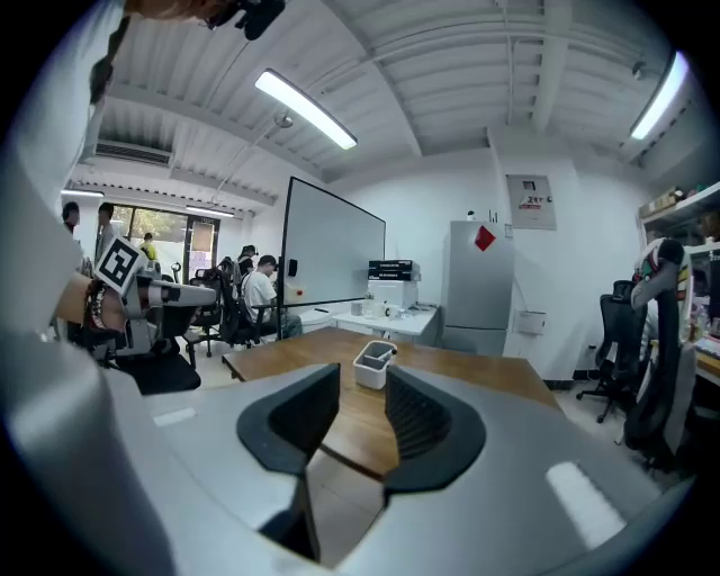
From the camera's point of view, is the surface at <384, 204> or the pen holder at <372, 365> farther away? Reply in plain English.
Looks like the surface at <384, 204>.
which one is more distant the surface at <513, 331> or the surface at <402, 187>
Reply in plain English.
Farther: the surface at <402, 187>
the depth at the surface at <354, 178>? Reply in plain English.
Around 2.52 metres.
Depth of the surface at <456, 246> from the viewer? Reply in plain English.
Roughly 1.21 metres.
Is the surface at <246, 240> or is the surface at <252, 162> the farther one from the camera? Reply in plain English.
I think the surface at <246, 240>.
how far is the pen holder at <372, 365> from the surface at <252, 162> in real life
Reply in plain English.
~3.54 metres
